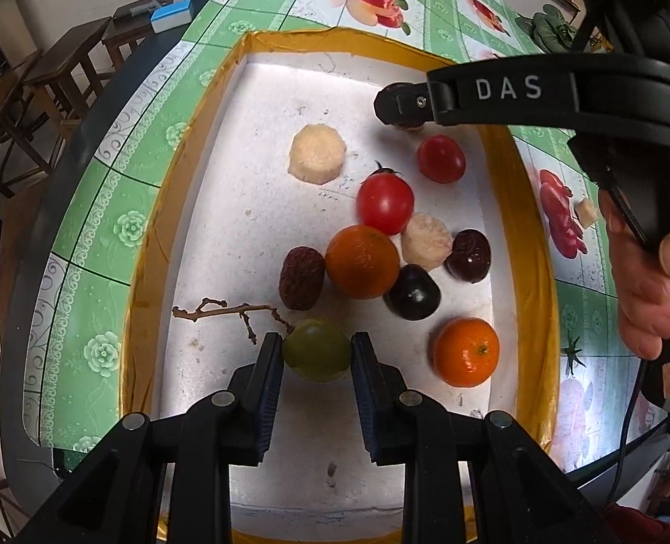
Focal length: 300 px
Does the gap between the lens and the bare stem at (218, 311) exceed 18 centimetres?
nope
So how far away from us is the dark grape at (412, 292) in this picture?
roughly 14.1 centimetres
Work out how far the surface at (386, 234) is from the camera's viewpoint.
roughly 15.1 centimetres
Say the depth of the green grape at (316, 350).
roughly 11.1 centimetres
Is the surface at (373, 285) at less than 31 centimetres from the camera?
yep
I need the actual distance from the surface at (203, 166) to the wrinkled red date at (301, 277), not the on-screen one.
roughly 8.5 centimetres
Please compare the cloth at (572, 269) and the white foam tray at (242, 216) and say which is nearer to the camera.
the white foam tray
